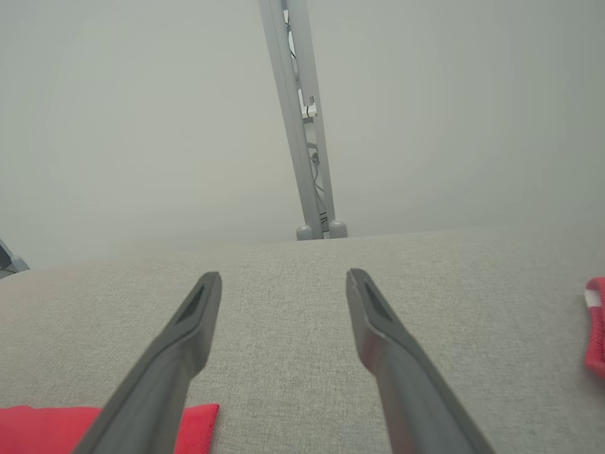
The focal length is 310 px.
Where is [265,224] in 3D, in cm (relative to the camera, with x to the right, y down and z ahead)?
(-8.8, -0.6, 70.9)

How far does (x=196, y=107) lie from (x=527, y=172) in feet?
2.028

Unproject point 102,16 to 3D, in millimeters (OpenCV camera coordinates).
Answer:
(-365, -385, 557)

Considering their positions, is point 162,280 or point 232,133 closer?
point 162,280

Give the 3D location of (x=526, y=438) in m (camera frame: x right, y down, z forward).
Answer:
(0.127, 0.119, 0.170)

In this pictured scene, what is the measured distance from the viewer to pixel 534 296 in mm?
255

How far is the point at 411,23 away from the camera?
0.508 m

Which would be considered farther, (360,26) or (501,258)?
(360,26)

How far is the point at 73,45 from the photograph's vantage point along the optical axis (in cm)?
58.5

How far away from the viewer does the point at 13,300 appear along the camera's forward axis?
40.9cm

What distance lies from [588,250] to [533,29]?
1.222 feet

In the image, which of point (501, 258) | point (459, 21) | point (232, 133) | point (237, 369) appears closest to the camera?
point (237, 369)

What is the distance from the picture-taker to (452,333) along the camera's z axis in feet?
0.781

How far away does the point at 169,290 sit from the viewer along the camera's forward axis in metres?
0.364

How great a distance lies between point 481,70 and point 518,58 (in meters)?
0.051

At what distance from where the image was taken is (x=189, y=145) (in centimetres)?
64.9

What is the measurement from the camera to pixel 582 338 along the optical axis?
0.220m

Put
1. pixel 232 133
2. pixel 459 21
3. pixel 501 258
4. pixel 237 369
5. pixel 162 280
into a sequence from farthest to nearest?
1. pixel 232 133
2. pixel 459 21
3. pixel 162 280
4. pixel 501 258
5. pixel 237 369

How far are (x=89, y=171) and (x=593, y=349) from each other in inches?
35.09

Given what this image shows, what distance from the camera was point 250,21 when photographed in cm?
53.8

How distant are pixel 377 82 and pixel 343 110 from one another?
7.0 cm

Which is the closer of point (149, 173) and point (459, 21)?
point (459, 21)

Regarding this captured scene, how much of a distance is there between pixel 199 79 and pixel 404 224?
1.612 feet
